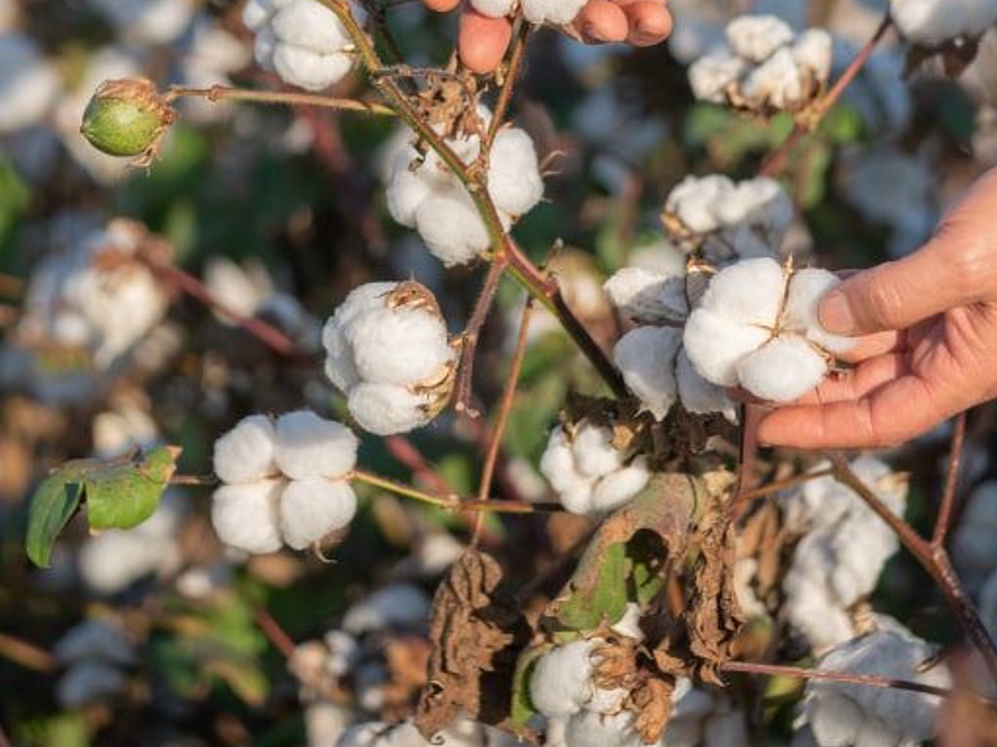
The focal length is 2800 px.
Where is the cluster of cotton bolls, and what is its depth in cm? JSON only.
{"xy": [613, 714], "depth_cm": 115.4}
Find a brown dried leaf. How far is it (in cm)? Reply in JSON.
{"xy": [471, 646], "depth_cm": 117.3}
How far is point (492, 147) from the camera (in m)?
1.16
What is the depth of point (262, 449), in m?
1.18
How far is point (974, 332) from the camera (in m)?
1.16
